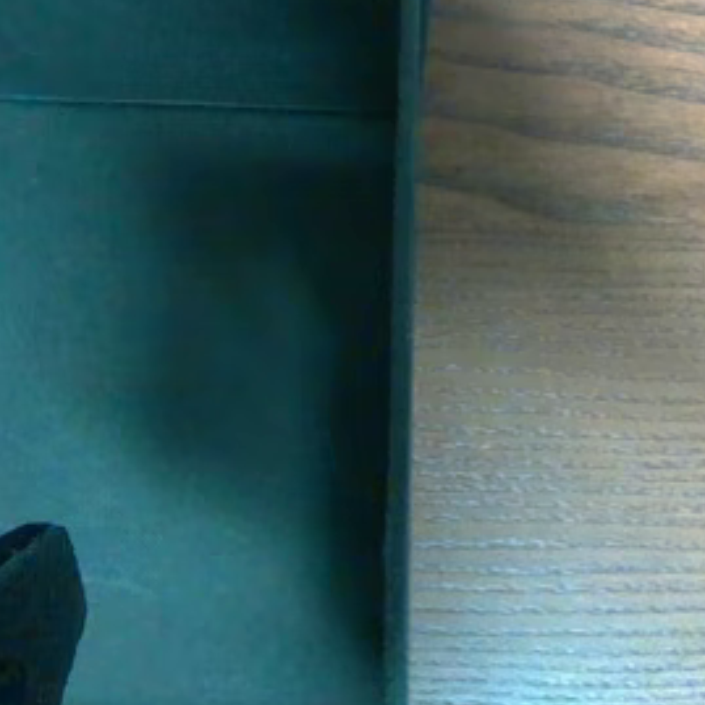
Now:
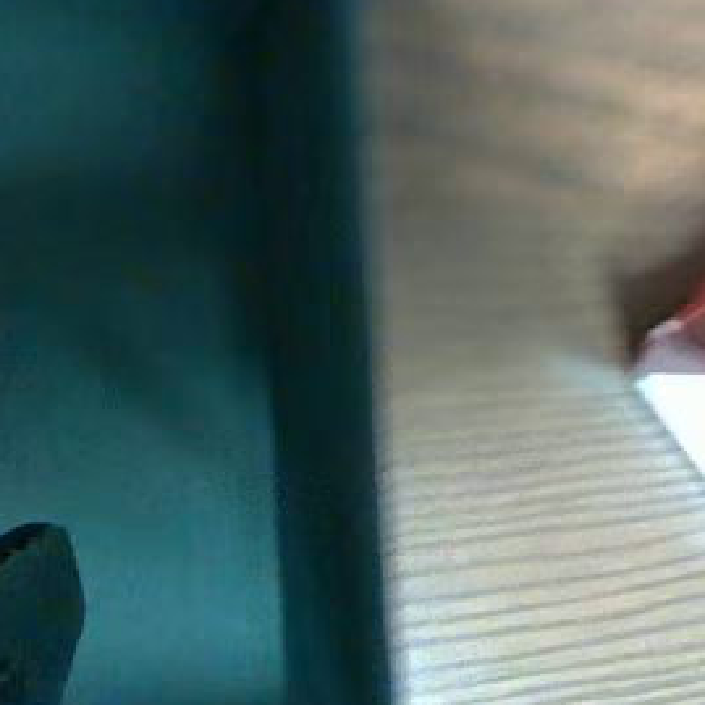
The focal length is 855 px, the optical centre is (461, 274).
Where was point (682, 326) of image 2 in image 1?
out of view
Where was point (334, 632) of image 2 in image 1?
out of view
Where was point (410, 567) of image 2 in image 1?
out of view
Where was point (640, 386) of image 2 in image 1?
out of view
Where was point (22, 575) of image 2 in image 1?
on the gripper
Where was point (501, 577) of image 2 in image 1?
out of view
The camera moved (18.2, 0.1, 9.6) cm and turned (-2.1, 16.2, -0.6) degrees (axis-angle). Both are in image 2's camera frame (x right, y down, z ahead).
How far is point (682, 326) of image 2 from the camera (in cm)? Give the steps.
In image 1: out of view, so can't triangulate
Depth: about 18.8 cm
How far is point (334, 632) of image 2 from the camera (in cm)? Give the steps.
In image 1: out of view, so can't triangulate
Depth: about 13.3 cm
